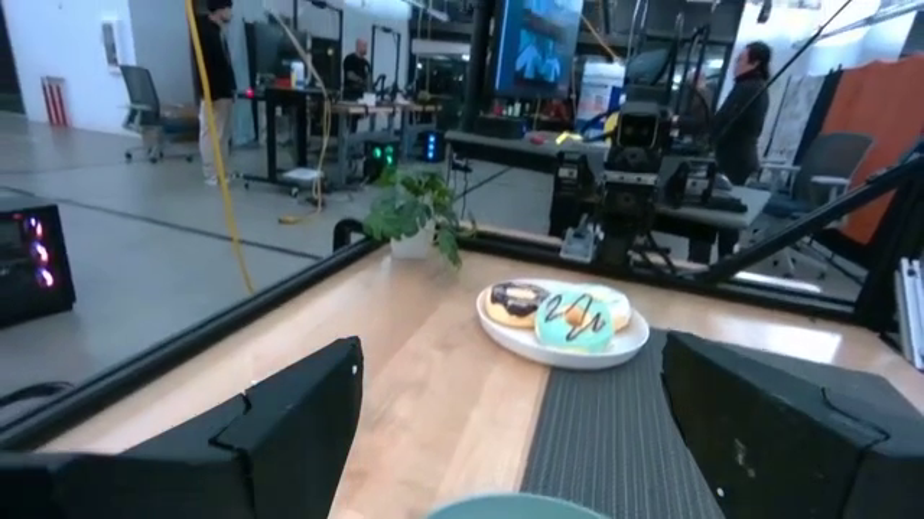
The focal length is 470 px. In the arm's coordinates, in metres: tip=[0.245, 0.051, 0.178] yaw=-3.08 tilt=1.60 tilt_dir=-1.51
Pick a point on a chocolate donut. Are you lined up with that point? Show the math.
Chocolate donut: pixel (516, 302)
Spot straight below the gripper: below the picture
Offset right in the picture ≈ 0.063 m
Offset up in the picture ≈ 0.395 m
Picture right, in the arm's axes = (cos(yaw), sin(yaw)) = (cos(-3.08), sin(-3.08)) = (-0.998, -0.062)
Picture up, in the arm's axes = (-sin(yaw), cos(yaw)) = (0.062, -0.998)
Move = offset right * picture right + offset up * picture up = 0.063 * (-0.998, -0.062) + 0.395 * (0.062, -0.998) = (-0.038, -0.398) m
Target = tip + move = (0.245, 0.051) + (-0.038, -0.398) = (0.207, -0.347) m
Length of the move = sqrt((-0.038)^2 + (-0.398)^2) = 0.400 m
Lined up (within 0.02 m)? 0.400 >= 0.02, so no
